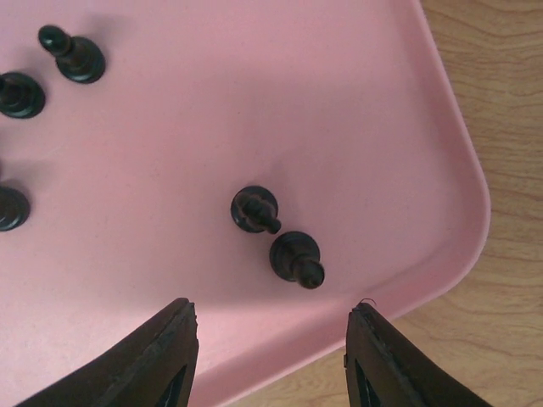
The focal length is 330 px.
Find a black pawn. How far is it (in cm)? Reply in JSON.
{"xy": [80, 58], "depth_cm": 10.8}
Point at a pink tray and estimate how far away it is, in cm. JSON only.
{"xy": [319, 102], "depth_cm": 13.0}
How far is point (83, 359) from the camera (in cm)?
12.4
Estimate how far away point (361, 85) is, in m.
0.132
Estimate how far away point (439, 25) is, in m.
0.137
